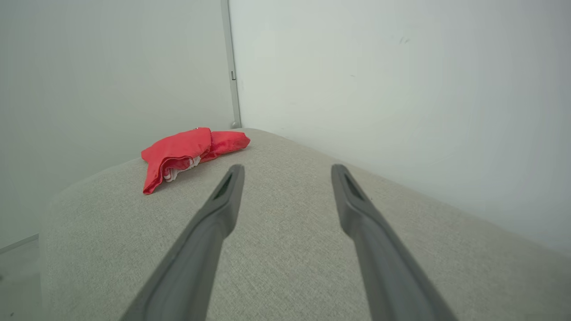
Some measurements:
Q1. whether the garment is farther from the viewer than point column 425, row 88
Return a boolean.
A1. False

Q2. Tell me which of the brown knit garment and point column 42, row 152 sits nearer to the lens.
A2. I don't see the brown knit garment anywhere in the frame.

